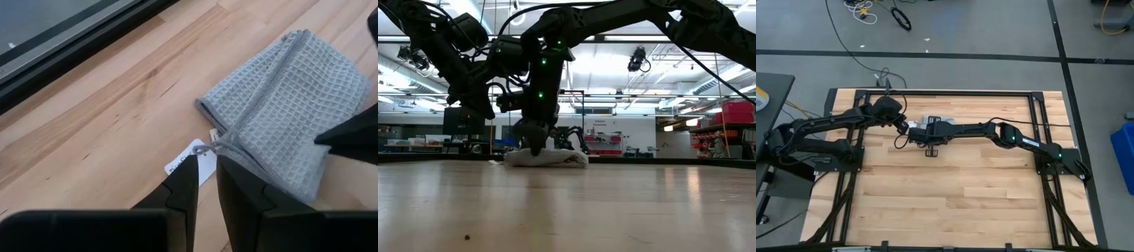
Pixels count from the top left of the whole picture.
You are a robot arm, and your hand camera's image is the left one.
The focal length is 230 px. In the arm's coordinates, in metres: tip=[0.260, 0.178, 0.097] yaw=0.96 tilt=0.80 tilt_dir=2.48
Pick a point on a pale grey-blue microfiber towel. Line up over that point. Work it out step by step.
Pale grey-blue microfiber towel: at (287, 111)
Going straight down, the gripper lands at: (192, 200)
Offset right in the picture ≈ 0.097 m
Offset up in the picture ≈ 0.086 m
Picture right, in the arm's axes = (cos(yaw), sin(yaw)) = (cos(0.96), sin(0.96)) = (0.574, 0.819)
Picture up, in the arm's axes = (-sin(yaw), cos(yaw)) = (-0.819, 0.574)
Move = offset right × picture right + offset up × picture up = 0.097 × (0.574, 0.819) + 0.086 × (-0.819, 0.574) = (-0.015, 0.129) m
Goal = tip + move = (0.260, 0.178) + (-0.015, 0.129) = (0.245, 0.307) m
Distance to move = √((-0.015)² + 0.129²) = 0.130 m
Already lined up (within 0.02 m)? 0.130 ≥ 0.02, so no
